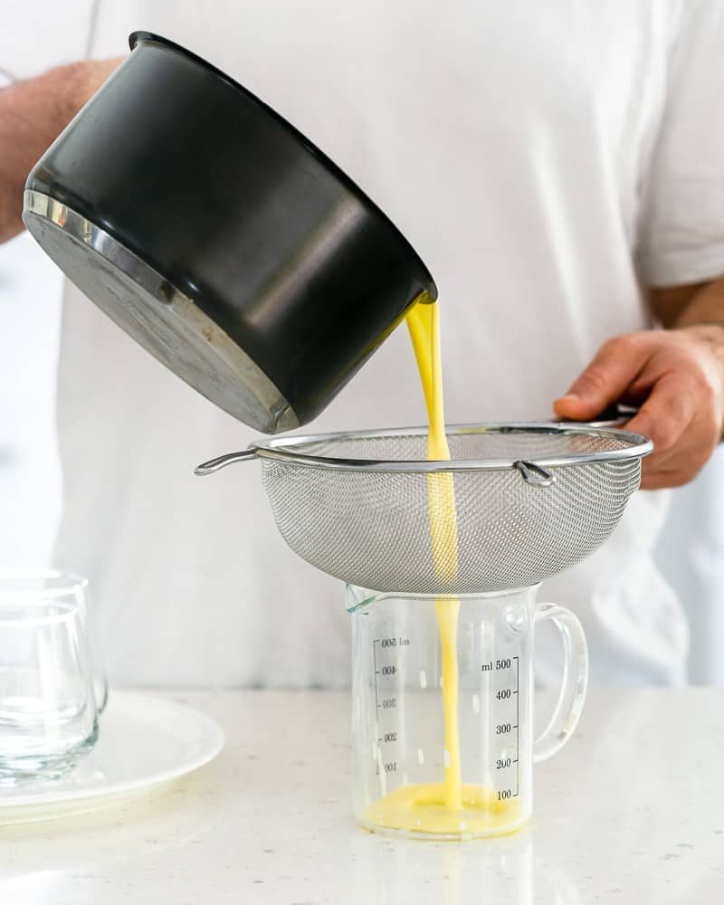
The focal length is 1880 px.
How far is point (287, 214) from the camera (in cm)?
85.4
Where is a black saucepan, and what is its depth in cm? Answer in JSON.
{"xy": [223, 238], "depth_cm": 84.9}
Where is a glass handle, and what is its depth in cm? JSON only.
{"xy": [569, 681], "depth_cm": 98.1}
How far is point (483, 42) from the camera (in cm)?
125.5
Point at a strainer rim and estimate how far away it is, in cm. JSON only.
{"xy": [454, 465], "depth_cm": 88.3}
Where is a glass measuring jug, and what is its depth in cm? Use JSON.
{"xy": [477, 711], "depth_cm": 94.0}
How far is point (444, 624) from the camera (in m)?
0.937
